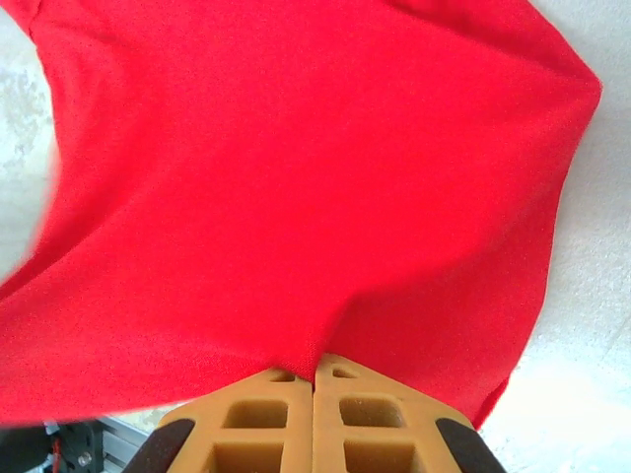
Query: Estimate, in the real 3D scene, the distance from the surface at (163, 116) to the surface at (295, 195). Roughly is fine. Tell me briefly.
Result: The Euclidean distance from the surface at (163, 116) to the surface at (295, 195) measures 5 in.
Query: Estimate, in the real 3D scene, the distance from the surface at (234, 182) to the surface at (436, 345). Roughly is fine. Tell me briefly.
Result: The Euclidean distance from the surface at (234, 182) to the surface at (436, 345) measures 6 in.
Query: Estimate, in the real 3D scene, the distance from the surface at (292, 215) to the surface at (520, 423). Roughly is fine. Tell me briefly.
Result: The Euclidean distance from the surface at (292, 215) to the surface at (520, 423) measures 6 in.
